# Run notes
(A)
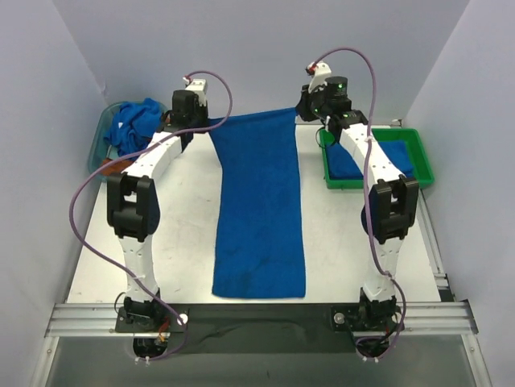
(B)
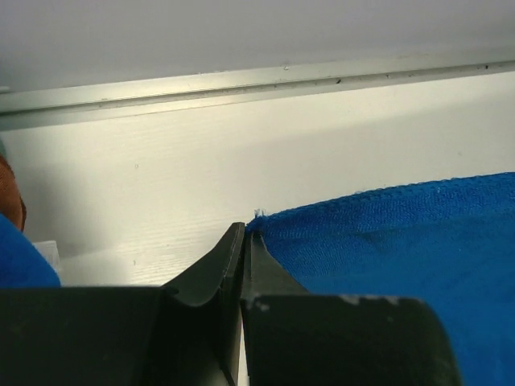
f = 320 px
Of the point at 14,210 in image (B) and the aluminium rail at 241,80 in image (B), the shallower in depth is the point at 14,210 in image (B).
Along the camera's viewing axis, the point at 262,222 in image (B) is 0.152 m out.
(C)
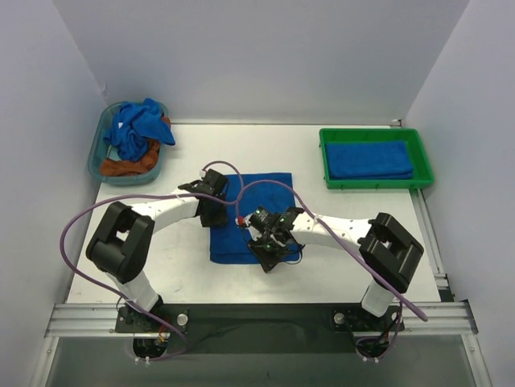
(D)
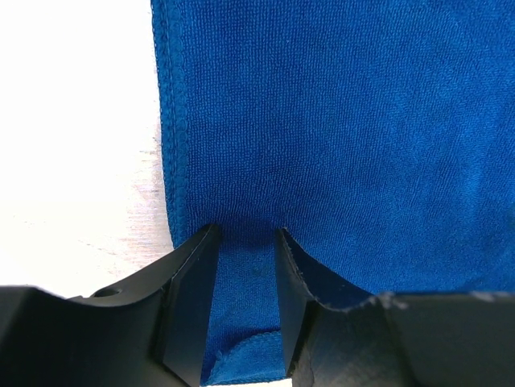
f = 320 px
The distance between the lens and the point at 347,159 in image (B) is 0.343 m.
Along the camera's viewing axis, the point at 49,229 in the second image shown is 0.298 m out.
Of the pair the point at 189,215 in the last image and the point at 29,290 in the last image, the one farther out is the point at 189,215 in the last image.
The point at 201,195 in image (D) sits 0.143 m from the camera.
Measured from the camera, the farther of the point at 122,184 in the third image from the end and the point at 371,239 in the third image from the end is the point at 122,184 in the third image from the end.
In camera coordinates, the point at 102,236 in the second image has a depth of 0.301 m.
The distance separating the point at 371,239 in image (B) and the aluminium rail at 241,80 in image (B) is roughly 0.241 m.
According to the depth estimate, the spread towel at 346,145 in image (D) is 0.145 m from the camera.
